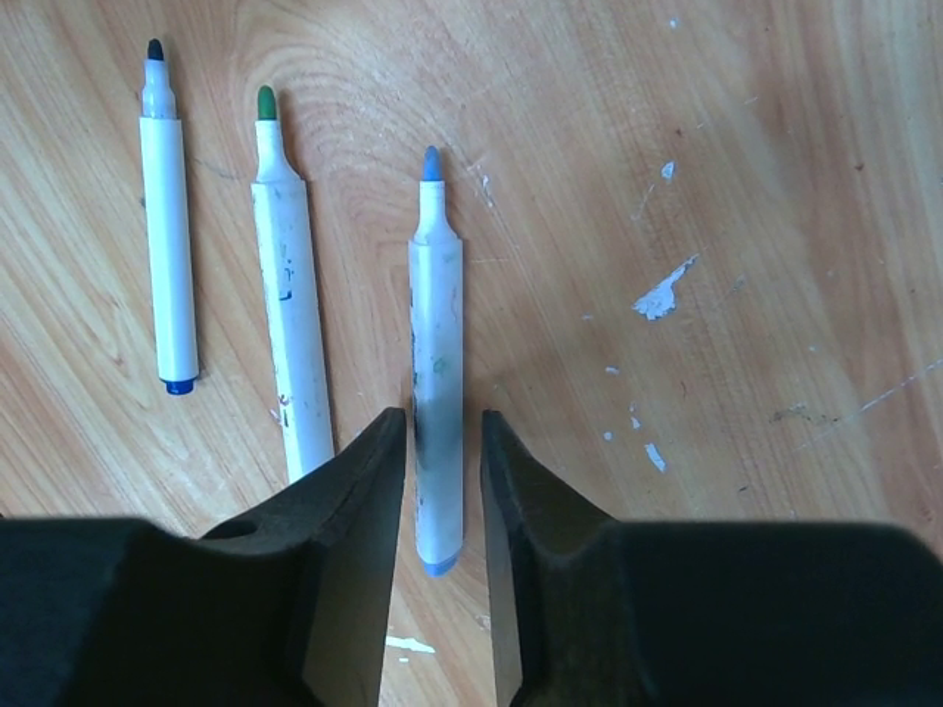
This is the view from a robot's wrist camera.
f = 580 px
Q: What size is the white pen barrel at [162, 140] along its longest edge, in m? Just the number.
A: 0.07
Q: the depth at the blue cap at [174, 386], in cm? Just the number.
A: 15
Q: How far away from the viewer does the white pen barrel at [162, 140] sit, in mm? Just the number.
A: 133
